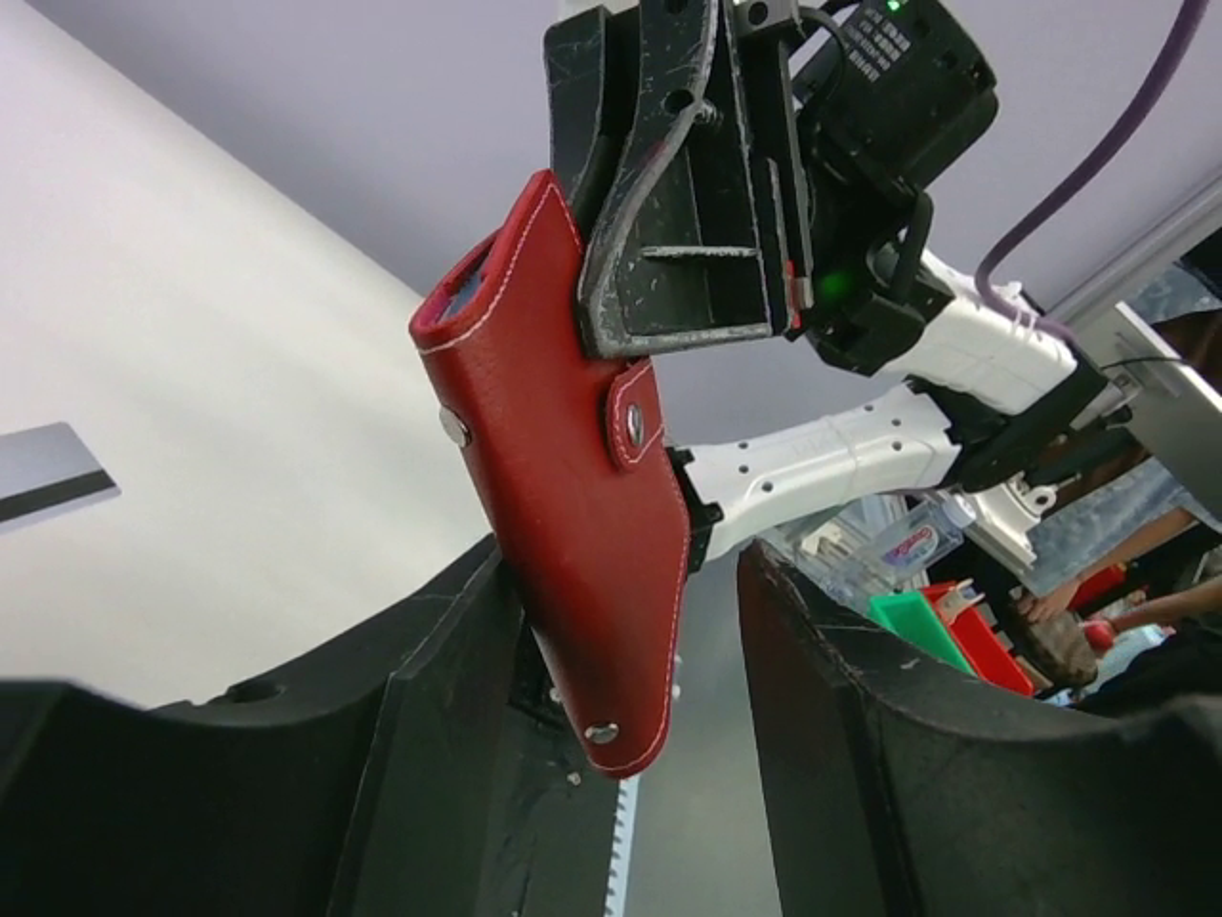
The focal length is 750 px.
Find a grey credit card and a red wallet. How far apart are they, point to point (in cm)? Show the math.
Grey credit card: pixel (52, 476), depth ~ 38.5 cm
Red wallet: pixel (558, 428), depth ~ 13.6 cm
Gap in the image plane ~ 28.6 cm
Depth gap = 38.5 - 13.6 = 24.9 cm
Total distance = sqrt(gap in the image plane**2 + depth gap**2) = sqrt(28.6**2 + 24.9**2) = 37.9 cm
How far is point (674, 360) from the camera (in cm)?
79.3
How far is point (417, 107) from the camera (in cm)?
66.7
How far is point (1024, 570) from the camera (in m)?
1.365
